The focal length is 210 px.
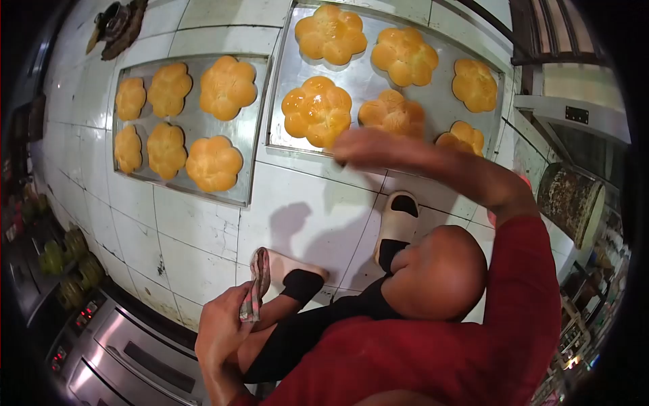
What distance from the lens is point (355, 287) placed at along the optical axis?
741mm

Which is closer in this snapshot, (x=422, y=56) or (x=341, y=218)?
(x=422, y=56)

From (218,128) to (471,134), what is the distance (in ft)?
2.489

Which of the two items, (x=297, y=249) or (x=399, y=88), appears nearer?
(x=399, y=88)

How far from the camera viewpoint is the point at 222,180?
557 mm

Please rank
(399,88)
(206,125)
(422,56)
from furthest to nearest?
1. (206,125)
2. (399,88)
3. (422,56)

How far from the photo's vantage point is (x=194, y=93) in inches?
19.67

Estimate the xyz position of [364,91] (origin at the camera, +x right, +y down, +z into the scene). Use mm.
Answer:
(121, -284, 498)

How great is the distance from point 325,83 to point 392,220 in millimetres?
418

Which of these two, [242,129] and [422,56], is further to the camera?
[242,129]

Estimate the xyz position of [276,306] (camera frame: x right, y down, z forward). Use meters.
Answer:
(-0.111, 0.283, 0.486)

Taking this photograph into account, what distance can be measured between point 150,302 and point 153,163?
1109 mm

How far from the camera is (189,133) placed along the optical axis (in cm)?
54.8

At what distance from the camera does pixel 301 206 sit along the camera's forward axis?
0.630 metres

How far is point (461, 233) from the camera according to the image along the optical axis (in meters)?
0.243

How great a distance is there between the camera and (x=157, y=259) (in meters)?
0.761

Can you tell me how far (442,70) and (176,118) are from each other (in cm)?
86.3

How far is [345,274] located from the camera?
0.715 meters

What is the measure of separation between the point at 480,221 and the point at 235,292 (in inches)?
32.49

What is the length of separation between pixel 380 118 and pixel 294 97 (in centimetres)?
22.2

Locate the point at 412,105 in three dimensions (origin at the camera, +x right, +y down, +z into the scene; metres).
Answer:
(0.241, -0.239, 0.462)

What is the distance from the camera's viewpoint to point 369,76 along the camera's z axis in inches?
18.83

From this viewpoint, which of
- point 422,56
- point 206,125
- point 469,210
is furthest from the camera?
point 469,210
